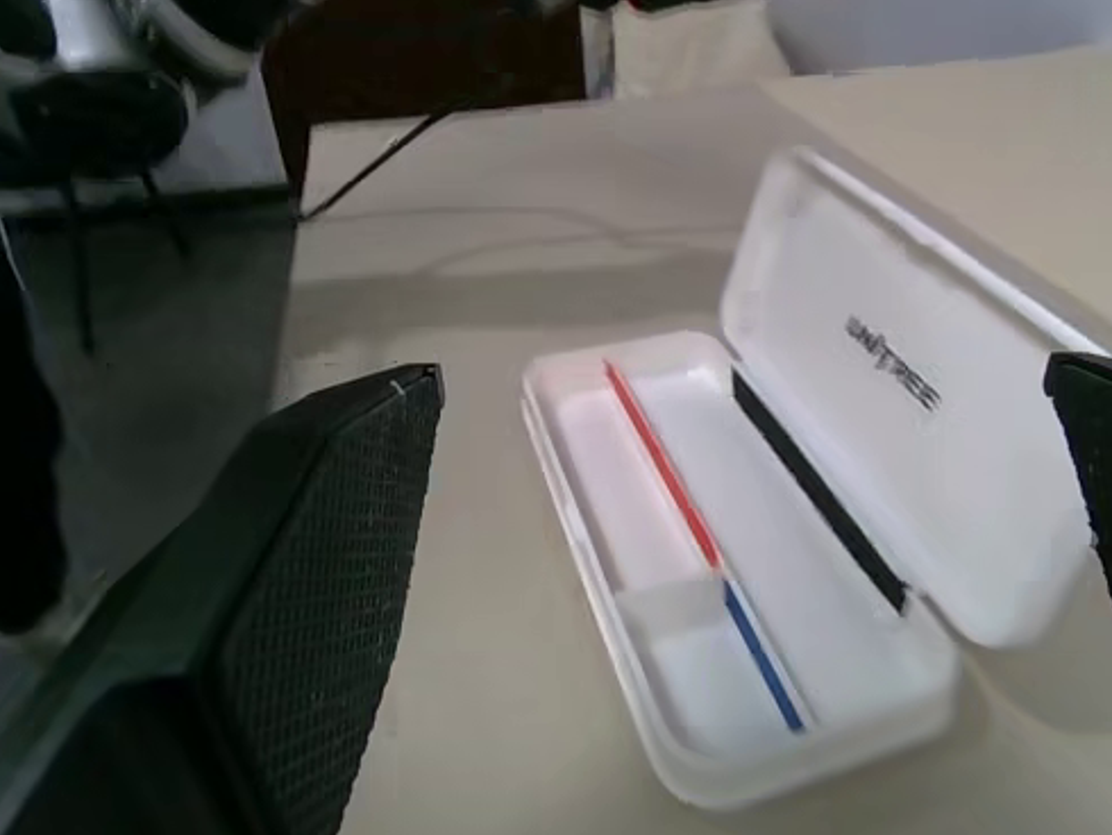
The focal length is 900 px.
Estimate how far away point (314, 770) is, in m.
0.066
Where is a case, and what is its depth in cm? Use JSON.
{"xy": [865, 450], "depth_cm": 28.6}
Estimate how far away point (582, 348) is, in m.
0.404
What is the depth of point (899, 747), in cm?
23.0
